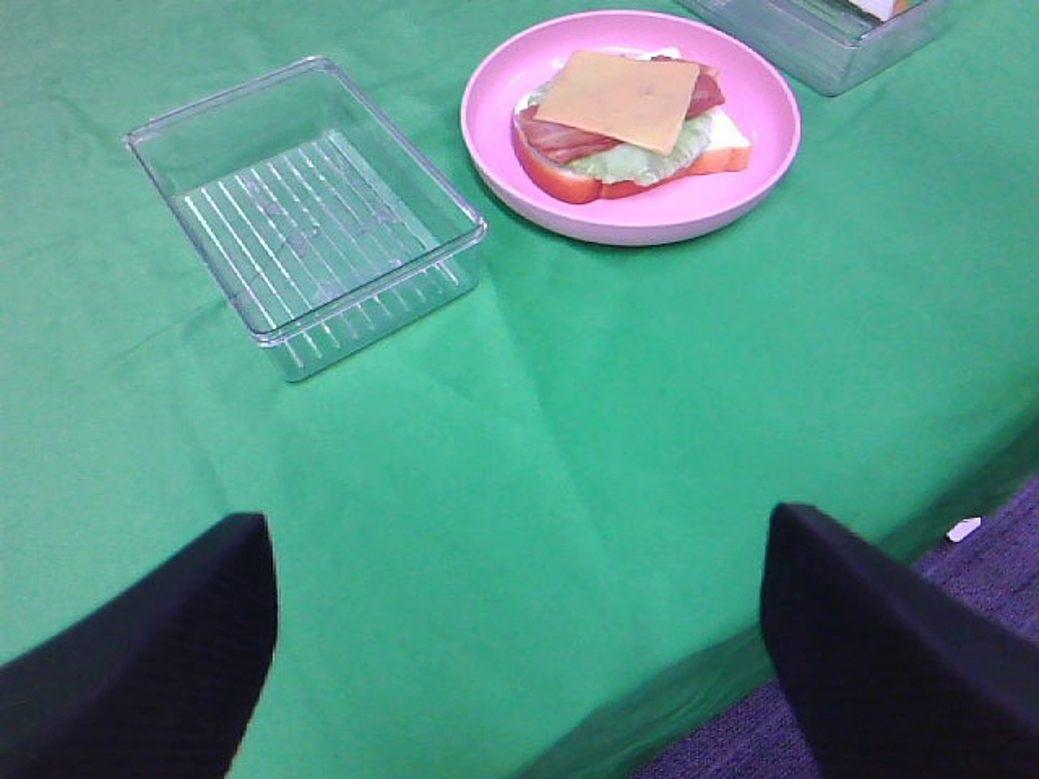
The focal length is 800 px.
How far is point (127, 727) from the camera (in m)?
0.077
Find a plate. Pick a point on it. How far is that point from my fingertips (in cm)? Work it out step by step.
Where the fingertips would meet: pixel (515, 564), depth ≈ 12.1 cm
Plate: pixel (690, 206), depth ≈ 49.0 cm
Ahead = object depth - fingertip depth = 49.0 - 12.1 = 36.9 cm
Right of the fingertips ≈ 10.7 cm
Down from the fingertips ≈ -12.2 cm
Total distance = √(ahead² + right² + down²) = √(36.9² + 10.7² + (-12.2)²) = 40.3 cm
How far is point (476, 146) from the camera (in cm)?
49.8
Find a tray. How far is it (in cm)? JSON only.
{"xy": [333, 236], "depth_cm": 48.6}
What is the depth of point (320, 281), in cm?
46.5
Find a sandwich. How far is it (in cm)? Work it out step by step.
Position in the image: (622, 125)
Edges: (514, 144), (723, 96)
Apparent size = √((723 - 514)² + (144 - 96)²) = 214 px
True size ≈ 13.4 cm
Distance = focal length × true size / apparent size = 800 × 13.4 / 214 = 50.1 cm
